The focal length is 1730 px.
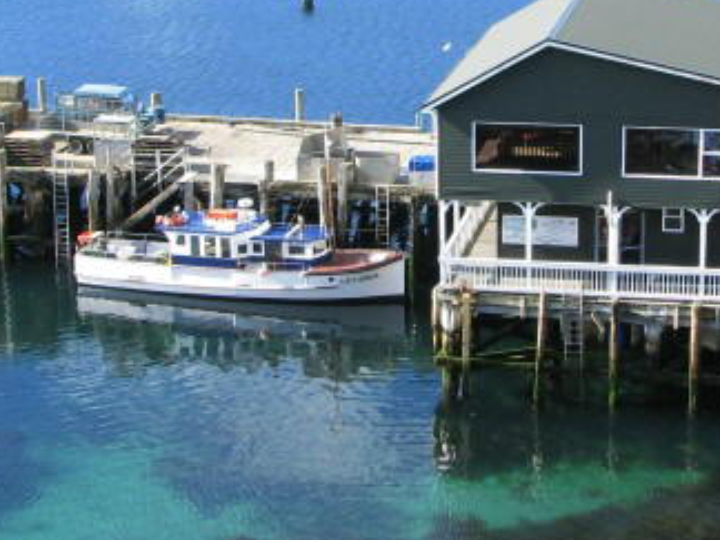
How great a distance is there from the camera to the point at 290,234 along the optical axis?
1872 inches

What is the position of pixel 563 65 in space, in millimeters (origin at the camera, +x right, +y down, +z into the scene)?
(4498, -4519, 38084)

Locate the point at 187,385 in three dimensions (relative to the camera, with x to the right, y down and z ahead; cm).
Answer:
(-428, 286, 4342)

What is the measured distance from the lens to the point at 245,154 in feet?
173

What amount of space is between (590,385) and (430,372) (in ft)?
14.5

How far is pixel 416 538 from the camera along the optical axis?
3419cm

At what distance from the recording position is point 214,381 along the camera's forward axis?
43.8 meters

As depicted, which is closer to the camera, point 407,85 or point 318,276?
point 318,276

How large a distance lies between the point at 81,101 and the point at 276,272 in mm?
13032

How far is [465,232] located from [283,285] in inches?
264

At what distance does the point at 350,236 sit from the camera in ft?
167

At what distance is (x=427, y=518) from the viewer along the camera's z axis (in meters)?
35.1

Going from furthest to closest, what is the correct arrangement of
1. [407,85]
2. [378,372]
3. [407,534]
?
[407,85] → [378,372] → [407,534]

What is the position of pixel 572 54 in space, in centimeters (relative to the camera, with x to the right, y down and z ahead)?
(467, -474, 3785)

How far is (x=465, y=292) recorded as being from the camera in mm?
40067

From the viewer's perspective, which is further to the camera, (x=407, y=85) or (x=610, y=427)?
(x=407, y=85)

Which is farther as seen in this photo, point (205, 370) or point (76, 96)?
point (76, 96)

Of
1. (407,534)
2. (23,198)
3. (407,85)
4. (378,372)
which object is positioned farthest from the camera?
(407,85)

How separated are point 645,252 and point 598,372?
346cm

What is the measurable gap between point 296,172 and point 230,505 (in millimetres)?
16435

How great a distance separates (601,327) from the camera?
40810mm

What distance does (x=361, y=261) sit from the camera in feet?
154

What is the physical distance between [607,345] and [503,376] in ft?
8.61
